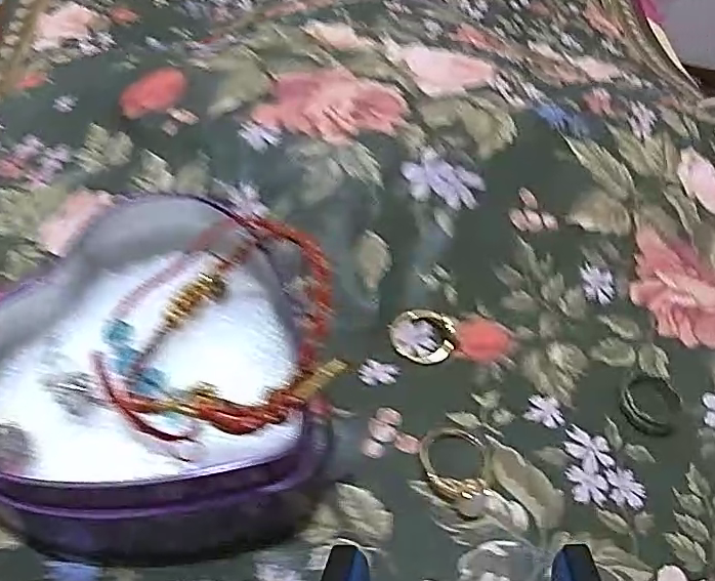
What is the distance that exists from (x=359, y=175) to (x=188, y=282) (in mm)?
79

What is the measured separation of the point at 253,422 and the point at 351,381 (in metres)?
0.056

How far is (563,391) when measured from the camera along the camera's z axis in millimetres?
186

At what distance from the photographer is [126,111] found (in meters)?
0.250

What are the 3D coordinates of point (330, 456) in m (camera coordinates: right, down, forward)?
(-0.008, 0.043, 0.162)

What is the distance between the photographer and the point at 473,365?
0.635 ft

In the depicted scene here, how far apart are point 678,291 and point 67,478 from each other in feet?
0.716

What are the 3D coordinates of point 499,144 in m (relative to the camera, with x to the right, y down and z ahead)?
(0.053, -0.058, 0.237)

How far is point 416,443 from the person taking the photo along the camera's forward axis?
16.7 centimetres

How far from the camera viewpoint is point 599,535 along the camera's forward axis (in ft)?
0.488

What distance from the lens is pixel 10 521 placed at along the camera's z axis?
134 millimetres

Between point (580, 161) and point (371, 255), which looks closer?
point (371, 255)

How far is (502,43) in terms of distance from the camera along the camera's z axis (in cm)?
44.0

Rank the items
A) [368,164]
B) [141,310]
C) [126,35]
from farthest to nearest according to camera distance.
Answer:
1. [126,35]
2. [368,164]
3. [141,310]

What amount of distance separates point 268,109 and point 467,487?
0.162m

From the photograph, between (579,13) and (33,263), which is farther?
(579,13)

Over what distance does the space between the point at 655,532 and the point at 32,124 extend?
0.295 m

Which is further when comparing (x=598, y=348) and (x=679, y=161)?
(x=679, y=161)

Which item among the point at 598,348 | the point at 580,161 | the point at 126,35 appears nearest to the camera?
the point at 598,348

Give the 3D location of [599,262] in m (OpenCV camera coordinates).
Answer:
(0.090, -0.012, 0.226)

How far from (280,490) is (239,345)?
0.129ft

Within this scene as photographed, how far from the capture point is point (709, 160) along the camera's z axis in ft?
0.873

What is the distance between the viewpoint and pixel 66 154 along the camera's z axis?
24.2cm
